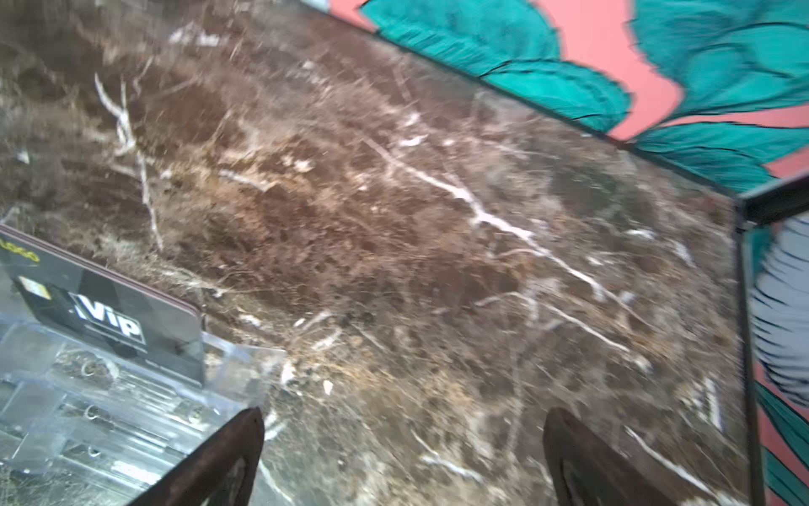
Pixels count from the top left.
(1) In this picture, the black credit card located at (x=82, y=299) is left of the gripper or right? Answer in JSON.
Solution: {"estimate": "left"}
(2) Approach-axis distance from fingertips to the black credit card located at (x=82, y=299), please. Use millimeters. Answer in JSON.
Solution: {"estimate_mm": 43}
